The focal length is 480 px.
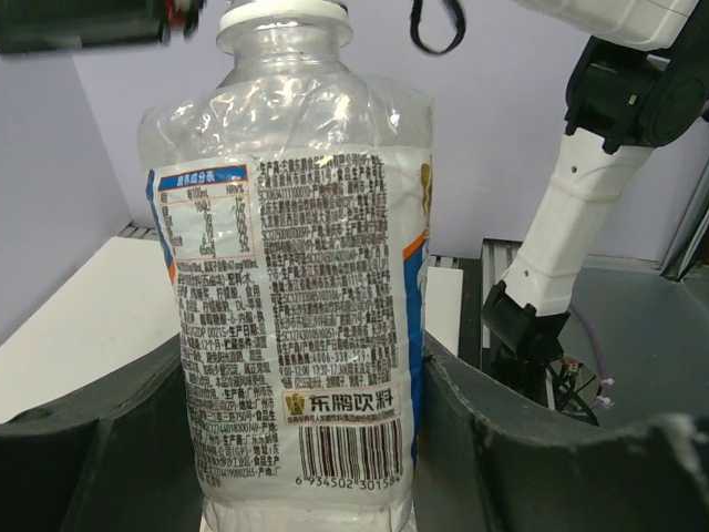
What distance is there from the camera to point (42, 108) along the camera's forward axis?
30.08 inches

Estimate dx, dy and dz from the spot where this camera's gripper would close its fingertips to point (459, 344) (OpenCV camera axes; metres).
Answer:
(0.163, 0.094, 0.551)

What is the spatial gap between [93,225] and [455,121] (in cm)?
70.2

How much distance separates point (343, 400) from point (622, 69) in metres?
0.42

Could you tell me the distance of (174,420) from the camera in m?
0.09

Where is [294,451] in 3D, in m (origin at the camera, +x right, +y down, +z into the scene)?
(-0.012, 0.036, 0.092)

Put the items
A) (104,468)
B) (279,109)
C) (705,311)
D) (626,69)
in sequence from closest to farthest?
(104,468), (279,109), (626,69), (705,311)

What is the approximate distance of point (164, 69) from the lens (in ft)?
2.64

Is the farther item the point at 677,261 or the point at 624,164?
the point at 677,261

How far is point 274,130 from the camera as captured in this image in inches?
3.35

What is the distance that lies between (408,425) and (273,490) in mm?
30

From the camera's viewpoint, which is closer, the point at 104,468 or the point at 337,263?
the point at 104,468

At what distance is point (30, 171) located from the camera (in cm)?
75.4

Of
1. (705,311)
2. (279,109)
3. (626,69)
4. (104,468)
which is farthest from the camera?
(705,311)

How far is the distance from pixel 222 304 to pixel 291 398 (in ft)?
0.07

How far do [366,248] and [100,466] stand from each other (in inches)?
2.11

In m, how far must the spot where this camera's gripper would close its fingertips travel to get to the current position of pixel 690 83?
0.39

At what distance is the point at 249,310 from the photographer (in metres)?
0.09

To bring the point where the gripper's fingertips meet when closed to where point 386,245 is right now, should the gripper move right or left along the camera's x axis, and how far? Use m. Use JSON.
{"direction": "right", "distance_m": 0.019}

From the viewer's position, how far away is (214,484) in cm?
9.5

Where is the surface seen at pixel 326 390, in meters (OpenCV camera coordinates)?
(-0.005, 0.023, 0.090)

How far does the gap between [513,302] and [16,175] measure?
759 mm

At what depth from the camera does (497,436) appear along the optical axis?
0.06m

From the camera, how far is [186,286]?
0.09 metres

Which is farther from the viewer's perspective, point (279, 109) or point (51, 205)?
point (51, 205)

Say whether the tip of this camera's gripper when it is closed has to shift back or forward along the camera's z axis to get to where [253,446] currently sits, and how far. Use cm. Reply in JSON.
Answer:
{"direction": "back", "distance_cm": 5.7}

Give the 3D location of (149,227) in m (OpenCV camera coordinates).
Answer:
(-0.444, -0.082, 1.011)
